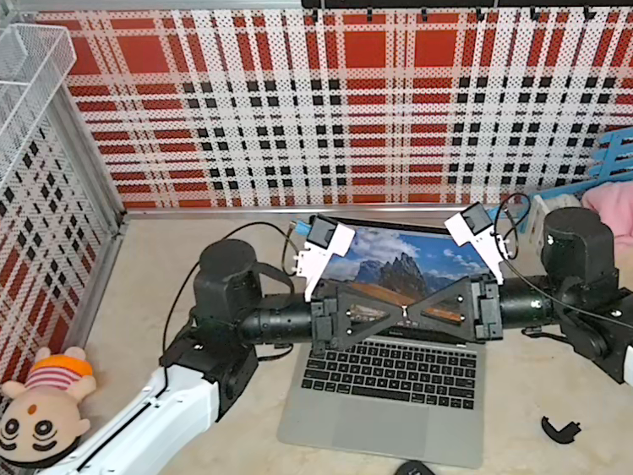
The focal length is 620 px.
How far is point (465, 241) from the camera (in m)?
0.678
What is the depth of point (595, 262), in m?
0.609
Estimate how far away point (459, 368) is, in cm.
100.1
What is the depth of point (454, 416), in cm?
96.0
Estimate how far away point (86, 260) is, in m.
1.198
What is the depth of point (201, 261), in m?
0.618
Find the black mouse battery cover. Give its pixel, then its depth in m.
(565, 434), 0.937 m
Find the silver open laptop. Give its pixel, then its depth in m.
(421, 397), 0.970 m
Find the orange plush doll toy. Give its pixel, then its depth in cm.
(42, 421), 86.7 cm
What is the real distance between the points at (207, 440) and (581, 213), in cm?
63.8
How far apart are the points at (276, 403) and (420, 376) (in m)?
0.231
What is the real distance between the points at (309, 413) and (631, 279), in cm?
57.0
